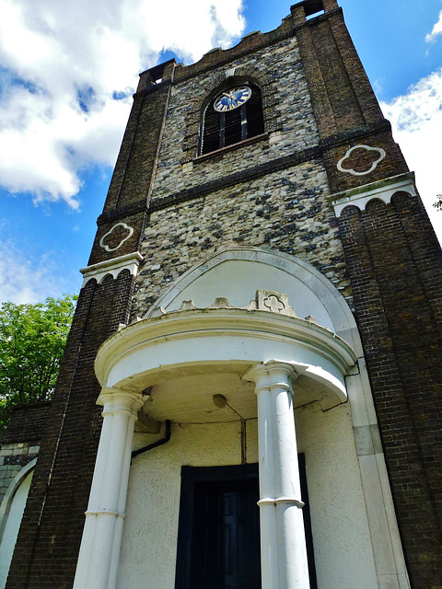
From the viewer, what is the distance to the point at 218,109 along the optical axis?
12.5 metres

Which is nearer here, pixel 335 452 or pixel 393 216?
pixel 335 452

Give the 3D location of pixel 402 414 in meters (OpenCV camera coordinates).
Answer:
(2.26, 1.49, 5.29)

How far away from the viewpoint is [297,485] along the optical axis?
14.3 ft

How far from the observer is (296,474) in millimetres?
4406

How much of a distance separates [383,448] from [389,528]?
869mm

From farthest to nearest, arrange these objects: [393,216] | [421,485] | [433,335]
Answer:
[393,216]
[433,335]
[421,485]

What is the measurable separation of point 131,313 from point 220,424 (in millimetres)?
3094

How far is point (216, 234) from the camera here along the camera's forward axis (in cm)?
887

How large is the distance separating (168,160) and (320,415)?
27.3 feet

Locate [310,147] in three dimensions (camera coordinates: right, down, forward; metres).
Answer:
(1.94, -3.18, 9.21)

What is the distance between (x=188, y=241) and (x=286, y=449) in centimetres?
556

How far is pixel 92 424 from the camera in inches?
284

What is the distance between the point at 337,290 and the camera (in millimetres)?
6832

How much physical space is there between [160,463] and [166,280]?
3553 mm

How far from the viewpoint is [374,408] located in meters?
5.54

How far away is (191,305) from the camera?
17.9ft

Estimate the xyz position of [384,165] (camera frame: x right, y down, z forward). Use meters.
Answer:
(3.03, -2.40, 7.88)

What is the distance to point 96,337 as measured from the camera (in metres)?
8.48

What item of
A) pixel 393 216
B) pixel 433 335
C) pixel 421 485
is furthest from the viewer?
pixel 393 216

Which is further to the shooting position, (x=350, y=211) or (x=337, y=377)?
(x=350, y=211)

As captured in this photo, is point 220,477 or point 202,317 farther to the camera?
point 220,477

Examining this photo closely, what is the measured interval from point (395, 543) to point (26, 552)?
5.36 m
